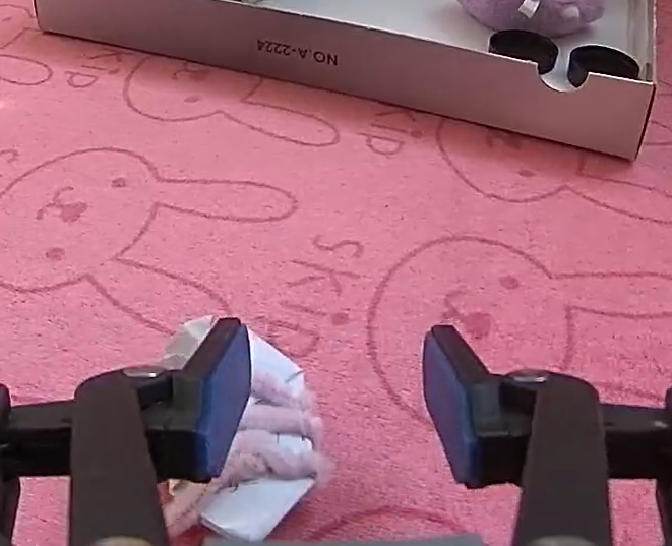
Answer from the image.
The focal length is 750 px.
Looking at this photo, what's the depth of the spot at (441, 477)? (Unit: cm) Roughly is fine. Answer: about 18 centimetres
Looking at this photo, what's the depth of the spot at (307, 65)? (Unit: cm) Roughly is fine. Answer: about 31 centimetres
Looking at this photo, what's the depth of the spot at (372, 420)? (Unit: cm) Roughly is fine. Answer: about 19 centimetres
Looking at this photo, what's the depth of the spot at (669, 251)? (Unit: cm) Roughly is fine. Answer: about 25 centimetres
Looking at this photo, what's the depth of the spot at (546, 120)? (Unit: cm) Roughly is fine. Answer: about 28 centimetres
